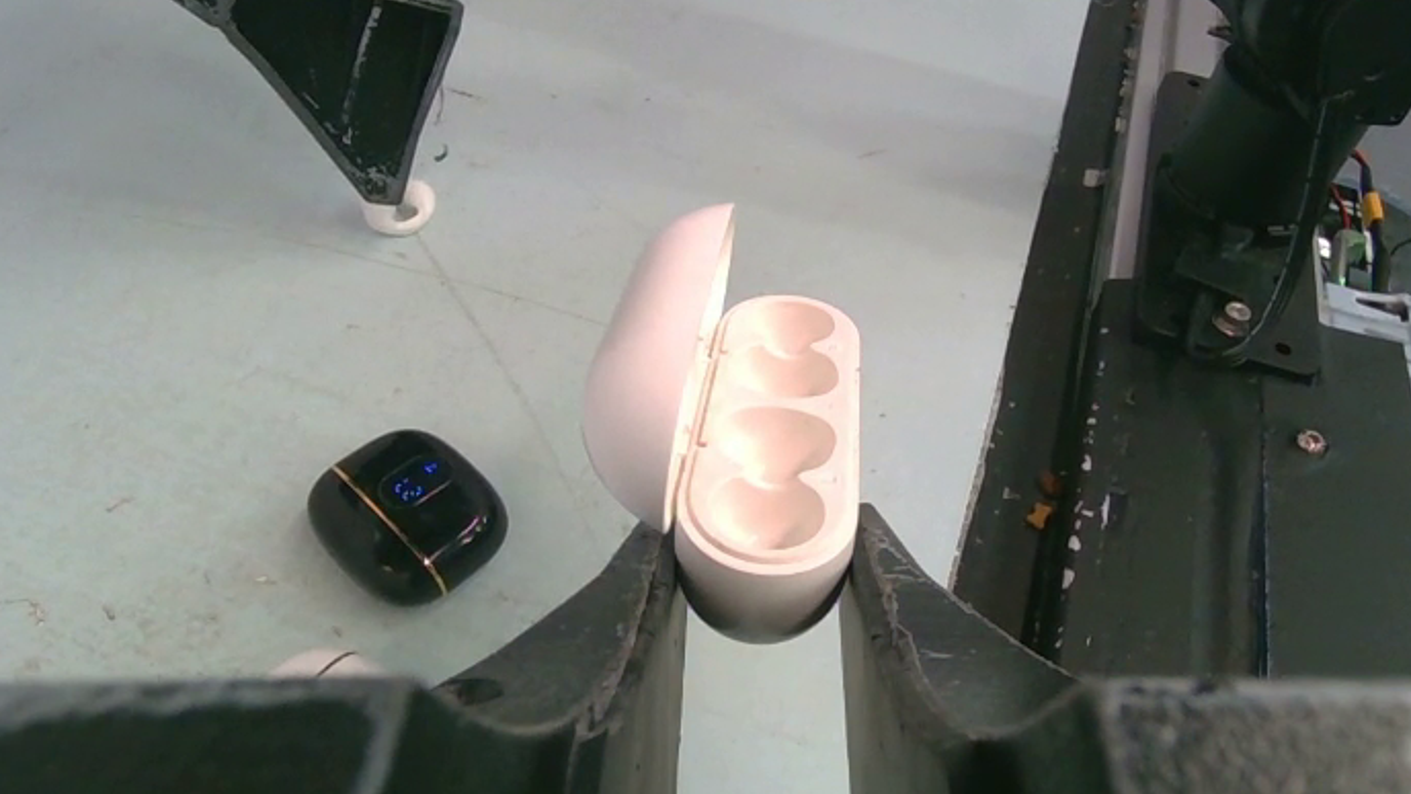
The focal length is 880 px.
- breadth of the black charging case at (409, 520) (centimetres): 4.9
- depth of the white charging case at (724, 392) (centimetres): 12.9
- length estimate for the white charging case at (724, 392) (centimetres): 6.2
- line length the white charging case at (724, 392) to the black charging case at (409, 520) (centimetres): 15.2
